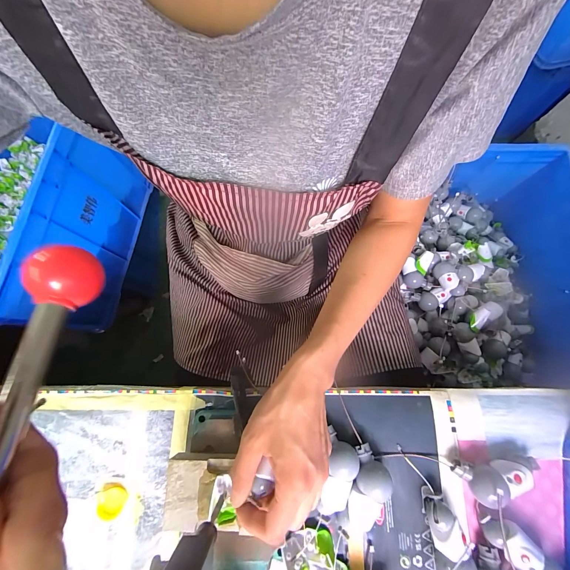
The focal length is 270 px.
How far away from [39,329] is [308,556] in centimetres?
32.8

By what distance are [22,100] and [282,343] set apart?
46.0cm

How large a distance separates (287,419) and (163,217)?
3.957 ft

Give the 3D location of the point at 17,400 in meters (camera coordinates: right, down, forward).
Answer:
(-0.125, 0.054, 0.127)

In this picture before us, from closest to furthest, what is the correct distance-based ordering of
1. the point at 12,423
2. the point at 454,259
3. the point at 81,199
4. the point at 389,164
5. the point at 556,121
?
the point at 12,423 < the point at 389,164 < the point at 454,259 < the point at 81,199 < the point at 556,121

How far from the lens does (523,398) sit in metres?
0.33

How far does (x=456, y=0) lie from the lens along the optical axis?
0.13 metres

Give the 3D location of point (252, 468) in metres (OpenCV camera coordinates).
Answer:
(-0.027, 0.155, 0.232)

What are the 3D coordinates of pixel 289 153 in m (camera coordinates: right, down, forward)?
(0.003, -0.097, 0.202)

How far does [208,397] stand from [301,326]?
0.24 m

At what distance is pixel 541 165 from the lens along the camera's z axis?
628 millimetres

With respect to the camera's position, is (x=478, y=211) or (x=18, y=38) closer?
(x=18, y=38)

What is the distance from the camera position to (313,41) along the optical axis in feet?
0.48

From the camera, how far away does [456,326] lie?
0.49 m

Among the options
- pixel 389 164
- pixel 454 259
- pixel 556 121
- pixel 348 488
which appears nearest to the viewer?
pixel 389 164

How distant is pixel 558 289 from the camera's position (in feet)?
1.92

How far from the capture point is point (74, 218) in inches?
24.36

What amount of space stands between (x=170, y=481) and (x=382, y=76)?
0.37 meters

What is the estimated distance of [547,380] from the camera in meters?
0.59

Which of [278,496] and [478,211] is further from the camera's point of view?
[478,211]

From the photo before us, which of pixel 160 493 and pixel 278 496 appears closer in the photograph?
pixel 278 496

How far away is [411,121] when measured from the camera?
18.0 centimetres

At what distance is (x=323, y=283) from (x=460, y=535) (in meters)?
0.35
